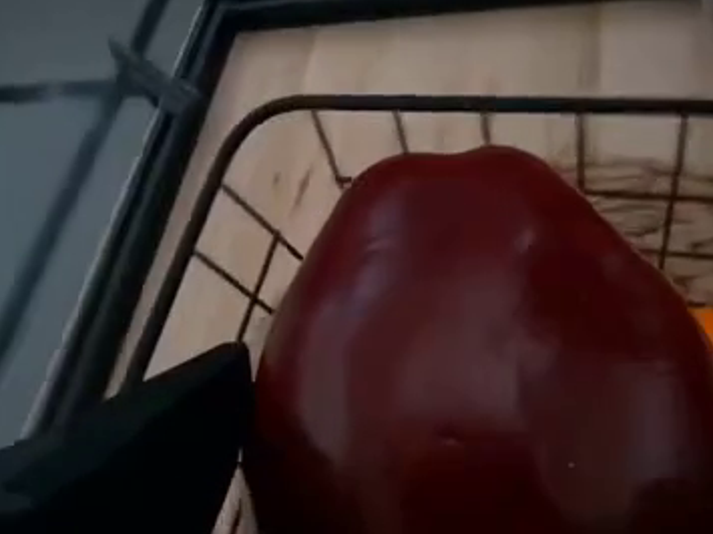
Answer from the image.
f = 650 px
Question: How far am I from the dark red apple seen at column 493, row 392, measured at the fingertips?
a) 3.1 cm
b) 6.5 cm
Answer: a) 3.1 cm

